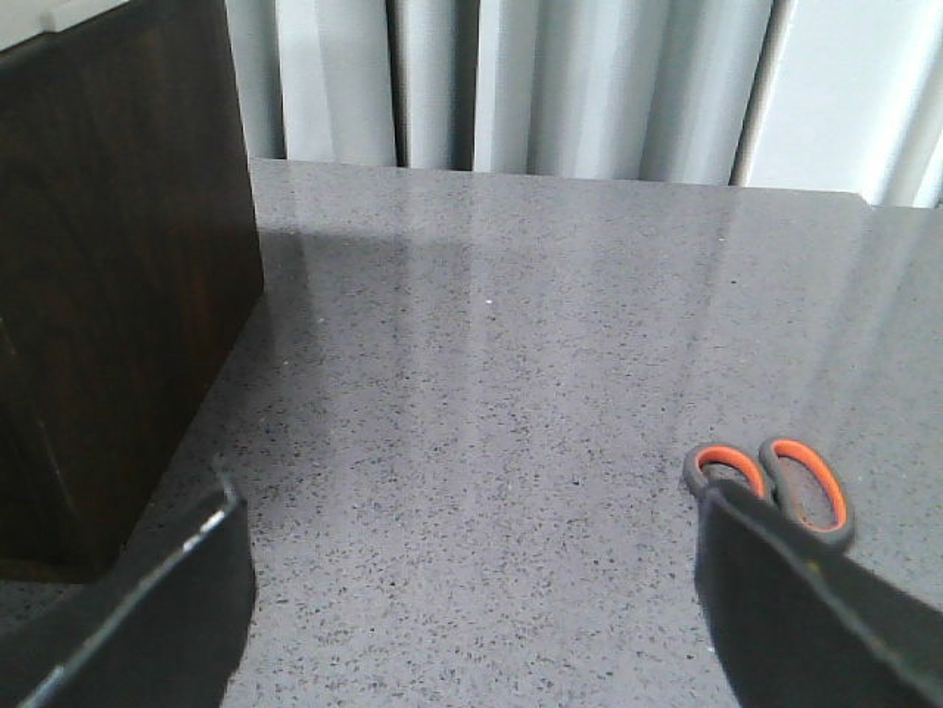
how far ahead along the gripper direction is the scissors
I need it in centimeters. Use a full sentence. The approach depth from the fingertips to the scissors is about 21.5 centimeters.
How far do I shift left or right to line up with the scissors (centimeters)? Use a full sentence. Centering the tool tip on the scissors calls for a sideways translation of 15.0 centimeters to the right.
